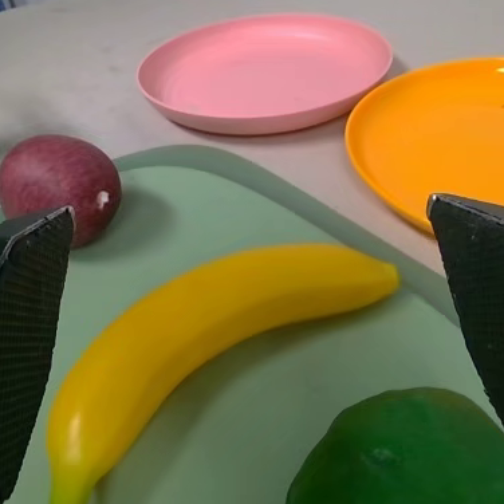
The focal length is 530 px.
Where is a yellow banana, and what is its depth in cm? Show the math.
Position in the image: (243, 294)
Edges: (47, 448), (337, 246)
Span in the image = sqrt((337 - 47)**2 + (448 - 246)**2) = 353 px
Physical span ~ 13.5 cm
Depth = focal length * physical span / span in the image = 530 * 13.5 / 353 = 20.3 cm
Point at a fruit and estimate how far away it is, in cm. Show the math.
Position in the image: (50, 172)
Edges: (3, 159), (115, 211)
Span in the image = sqrt((115 - 3)**2 + (211 - 159)**2) = 123 px
Physical span ~ 6.4 cm
Depth = focal length * physical span / span in the image = 530 * 6.4 / 123 = 27.6 cm
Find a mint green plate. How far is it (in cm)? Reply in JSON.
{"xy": [225, 444], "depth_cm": 18.0}
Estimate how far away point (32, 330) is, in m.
0.08
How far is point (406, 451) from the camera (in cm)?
11.7
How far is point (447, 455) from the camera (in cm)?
11.7
